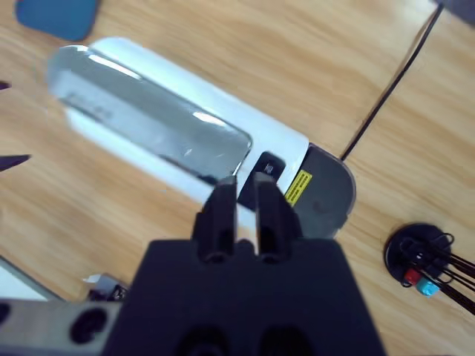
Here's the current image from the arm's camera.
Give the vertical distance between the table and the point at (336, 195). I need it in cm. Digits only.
16.7
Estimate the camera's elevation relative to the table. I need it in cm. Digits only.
38.7
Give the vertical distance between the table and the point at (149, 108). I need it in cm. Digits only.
22.0
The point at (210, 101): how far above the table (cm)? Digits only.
21.1
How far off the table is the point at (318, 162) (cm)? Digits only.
16.8
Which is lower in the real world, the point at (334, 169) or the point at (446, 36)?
point at (446, 36)
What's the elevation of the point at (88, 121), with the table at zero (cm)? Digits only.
21.8
